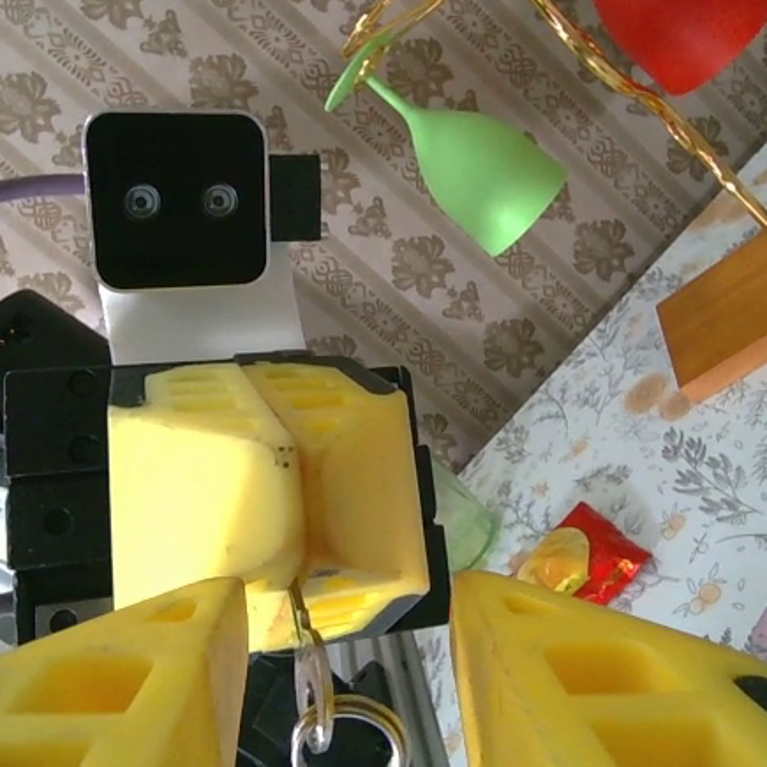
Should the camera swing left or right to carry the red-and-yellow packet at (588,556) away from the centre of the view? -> left
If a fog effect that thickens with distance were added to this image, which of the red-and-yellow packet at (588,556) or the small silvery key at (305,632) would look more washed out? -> the red-and-yellow packet
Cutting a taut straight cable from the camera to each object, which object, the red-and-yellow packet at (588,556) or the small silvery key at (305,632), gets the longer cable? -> the red-and-yellow packet
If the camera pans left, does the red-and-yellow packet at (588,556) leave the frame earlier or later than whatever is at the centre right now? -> earlier
